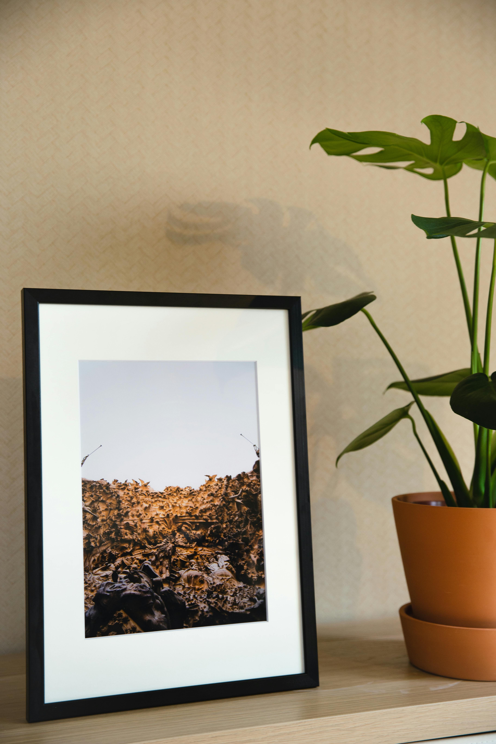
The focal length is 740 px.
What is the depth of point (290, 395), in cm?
79.5
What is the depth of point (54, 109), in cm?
94.7
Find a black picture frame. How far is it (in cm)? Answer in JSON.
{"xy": [36, 508], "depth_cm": 71.1}
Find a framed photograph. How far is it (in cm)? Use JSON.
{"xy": [165, 500], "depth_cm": 75.6}
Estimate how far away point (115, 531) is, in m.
0.737
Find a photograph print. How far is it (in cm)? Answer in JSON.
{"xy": [170, 496], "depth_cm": 75.8}
